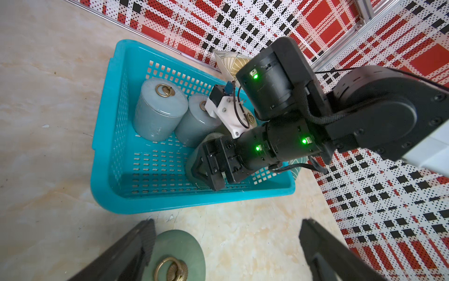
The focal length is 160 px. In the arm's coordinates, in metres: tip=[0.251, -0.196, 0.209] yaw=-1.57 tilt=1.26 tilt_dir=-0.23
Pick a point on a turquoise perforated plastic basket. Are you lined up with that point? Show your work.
Turquoise perforated plastic basket: at (170, 204)
Spot straight below the gripper: (164, 251)
Gap right in the image ≈ -0.009 m (as if seen from straight overhead; perspective puts the point's pixel right of the landing spot)
Gap up in the image ≈ 0.039 m
Image right, in the arm's axes = (cos(yaw), sin(yaw)) = (cos(-1.57), sin(-1.57)) = (0.001, -1.000)
Image up, in the arm's axes = (-sin(yaw), cos(yaw)) = (1.000, 0.001)
Move = gap right × image right + gap up × image up = -0.009 × (0.001, -1.000) + 0.039 × (1.000, 0.001) = (0.039, 0.009) m
Goal = tip + move = (0.251, -0.196) + (0.039, 0.009) = (0.290, -0.187) m
Length of the move = √(0.039² + 0.009²) = 0.040 m
Lined up (within 0.02 m)? 0.040 ≥ 0.02, so no
